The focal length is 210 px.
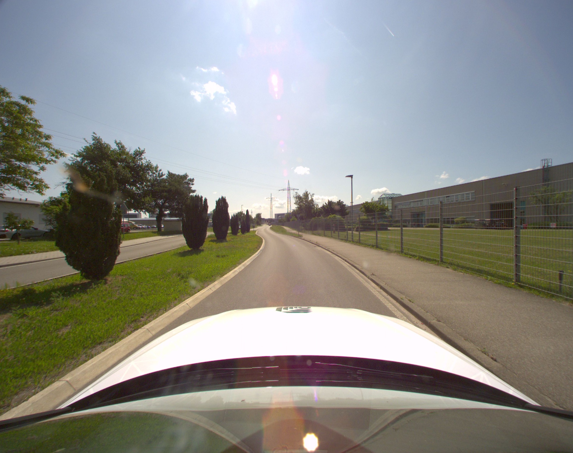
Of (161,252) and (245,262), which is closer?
(245,262)

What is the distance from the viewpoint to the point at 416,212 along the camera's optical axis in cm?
852

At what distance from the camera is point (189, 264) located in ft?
26.8

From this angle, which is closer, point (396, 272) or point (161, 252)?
point (396, 272)

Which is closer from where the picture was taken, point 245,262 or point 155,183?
point 245,262

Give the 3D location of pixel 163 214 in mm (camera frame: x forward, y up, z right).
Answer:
(36312, 1819, -21431)

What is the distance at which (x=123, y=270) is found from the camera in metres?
7.13

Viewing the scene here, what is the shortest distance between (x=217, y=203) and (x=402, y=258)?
15.8 metres

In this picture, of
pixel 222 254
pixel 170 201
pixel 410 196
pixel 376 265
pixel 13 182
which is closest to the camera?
pixel 376 265

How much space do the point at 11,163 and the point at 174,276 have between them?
702 inches

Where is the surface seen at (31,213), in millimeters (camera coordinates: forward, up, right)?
(28105, 1515, -33912)

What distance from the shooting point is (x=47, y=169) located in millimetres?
16365

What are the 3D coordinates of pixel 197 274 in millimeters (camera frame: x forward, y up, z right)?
(6456, -1458, -2809)

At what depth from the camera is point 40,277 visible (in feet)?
21.6

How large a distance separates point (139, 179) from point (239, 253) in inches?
1156

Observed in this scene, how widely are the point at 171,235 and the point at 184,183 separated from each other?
11.5m

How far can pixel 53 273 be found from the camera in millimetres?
7172

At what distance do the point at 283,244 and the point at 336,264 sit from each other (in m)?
9.56

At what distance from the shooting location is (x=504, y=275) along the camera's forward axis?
521cm

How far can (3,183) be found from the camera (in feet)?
45.0

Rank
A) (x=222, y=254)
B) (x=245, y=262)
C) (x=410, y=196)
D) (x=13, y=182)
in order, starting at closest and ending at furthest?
(x=245, y=262), (x=222, y=254), (x=13, y=182), (x=410, y=196)

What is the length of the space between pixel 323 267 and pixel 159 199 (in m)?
33.3

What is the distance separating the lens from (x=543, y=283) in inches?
178
